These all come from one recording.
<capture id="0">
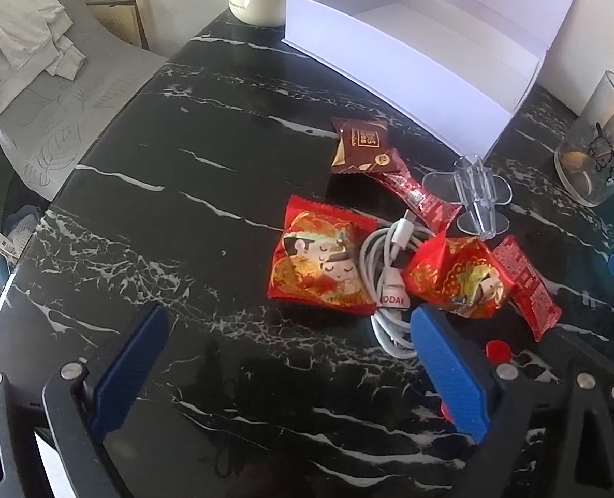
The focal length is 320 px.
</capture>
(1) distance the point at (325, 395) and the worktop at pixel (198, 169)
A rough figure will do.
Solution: 16 cm
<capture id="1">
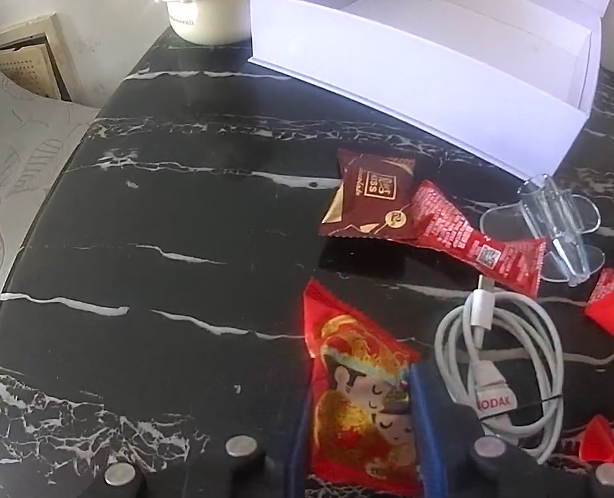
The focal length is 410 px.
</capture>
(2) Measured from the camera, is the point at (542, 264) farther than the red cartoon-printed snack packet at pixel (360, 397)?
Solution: Yes
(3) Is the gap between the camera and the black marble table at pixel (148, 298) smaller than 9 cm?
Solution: No
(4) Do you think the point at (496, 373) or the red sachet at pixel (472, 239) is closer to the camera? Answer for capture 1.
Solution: The point at (496, 373)
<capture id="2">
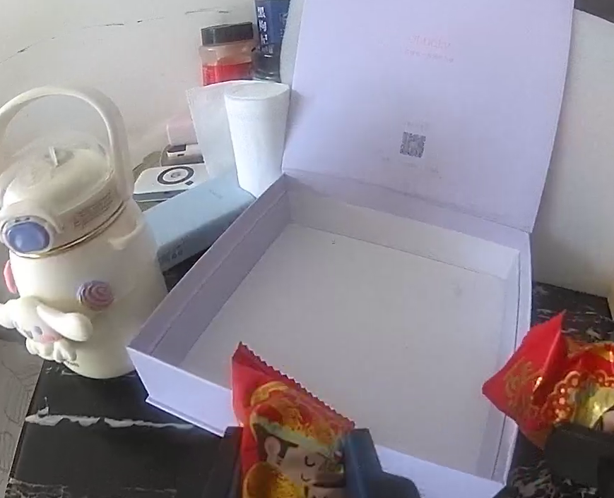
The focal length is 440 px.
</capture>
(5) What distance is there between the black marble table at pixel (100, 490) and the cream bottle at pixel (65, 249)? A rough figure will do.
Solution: 15 cm
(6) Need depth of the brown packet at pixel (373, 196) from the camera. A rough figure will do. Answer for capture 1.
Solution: 18 cm
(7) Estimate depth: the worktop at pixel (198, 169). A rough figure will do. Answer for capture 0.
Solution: 20 cm
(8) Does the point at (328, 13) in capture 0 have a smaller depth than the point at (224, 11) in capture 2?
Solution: Yes
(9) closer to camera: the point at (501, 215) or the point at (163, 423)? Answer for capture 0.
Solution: The point at (163, 423)
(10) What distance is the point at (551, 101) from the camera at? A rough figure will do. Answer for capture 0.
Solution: 28 cm
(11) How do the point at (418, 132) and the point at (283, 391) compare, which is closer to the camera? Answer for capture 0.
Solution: The point at (283, 391)
